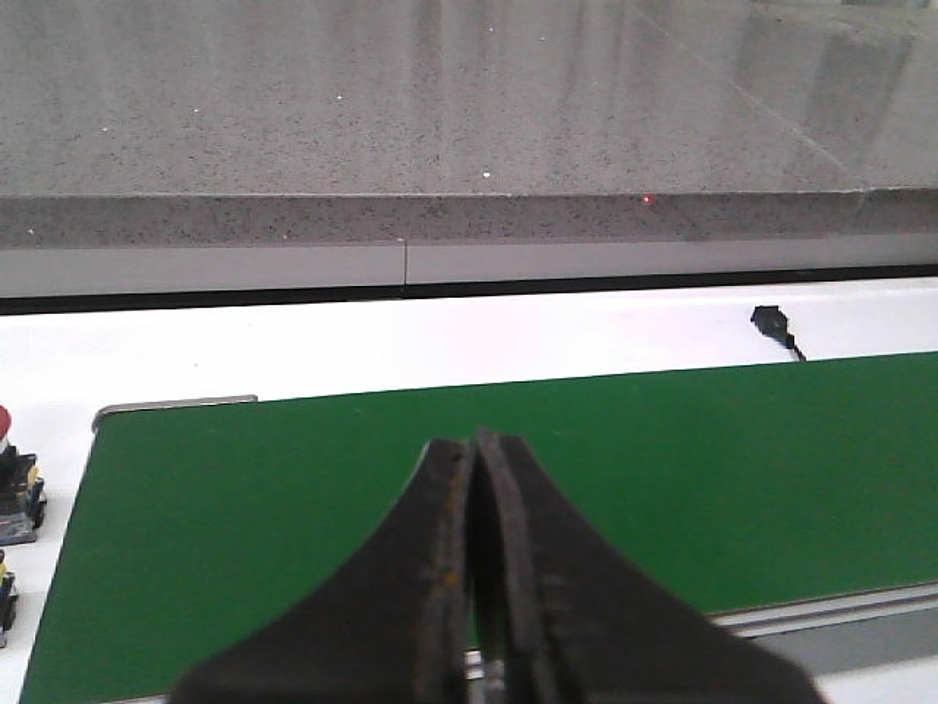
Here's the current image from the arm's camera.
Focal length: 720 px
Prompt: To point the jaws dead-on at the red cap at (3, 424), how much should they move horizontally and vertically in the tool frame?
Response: Left by 22.4 cm / down by 9.9 cm

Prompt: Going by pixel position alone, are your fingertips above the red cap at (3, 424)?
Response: No

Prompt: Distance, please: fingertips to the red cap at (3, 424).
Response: Approximately 33.0 cm

